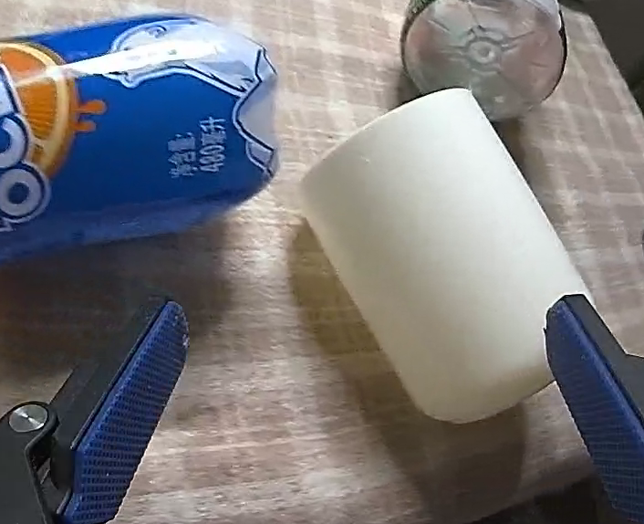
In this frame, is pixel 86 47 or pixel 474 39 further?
pixel 474 39

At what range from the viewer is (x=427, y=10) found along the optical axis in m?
0.233

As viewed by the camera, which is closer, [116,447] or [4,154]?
[116,447]

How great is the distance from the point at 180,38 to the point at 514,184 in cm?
10.8

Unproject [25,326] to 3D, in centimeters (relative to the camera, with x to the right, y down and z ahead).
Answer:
(-8.7, 2.2, 14.9)

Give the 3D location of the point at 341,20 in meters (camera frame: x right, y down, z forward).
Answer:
(0.009, -0.127, 0.278)

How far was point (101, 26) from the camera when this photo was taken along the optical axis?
0.133 m

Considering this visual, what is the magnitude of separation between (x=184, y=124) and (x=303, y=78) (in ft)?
0.413

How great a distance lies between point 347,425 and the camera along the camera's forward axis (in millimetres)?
186

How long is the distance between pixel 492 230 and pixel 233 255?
8.7 cm

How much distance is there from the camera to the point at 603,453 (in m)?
0.086

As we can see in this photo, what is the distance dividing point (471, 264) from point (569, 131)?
0.238 metres

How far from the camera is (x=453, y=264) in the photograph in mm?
157

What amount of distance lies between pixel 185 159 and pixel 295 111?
0.109 metres

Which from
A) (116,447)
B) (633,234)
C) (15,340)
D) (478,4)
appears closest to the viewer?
(116,447)

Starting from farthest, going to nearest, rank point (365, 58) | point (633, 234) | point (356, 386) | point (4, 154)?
point (633, 234) > point (365, 58) > point (356, 386) > point (4, 154)

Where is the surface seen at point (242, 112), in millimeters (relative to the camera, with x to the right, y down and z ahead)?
(-21, -39, 144)

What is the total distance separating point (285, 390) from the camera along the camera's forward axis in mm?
181

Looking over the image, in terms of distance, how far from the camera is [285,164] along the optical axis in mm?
219

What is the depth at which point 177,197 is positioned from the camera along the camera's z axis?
0.142 meters

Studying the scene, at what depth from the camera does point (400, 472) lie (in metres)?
0.187

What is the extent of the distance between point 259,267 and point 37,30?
0.422 ft

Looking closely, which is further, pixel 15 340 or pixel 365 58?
pixel 365 58
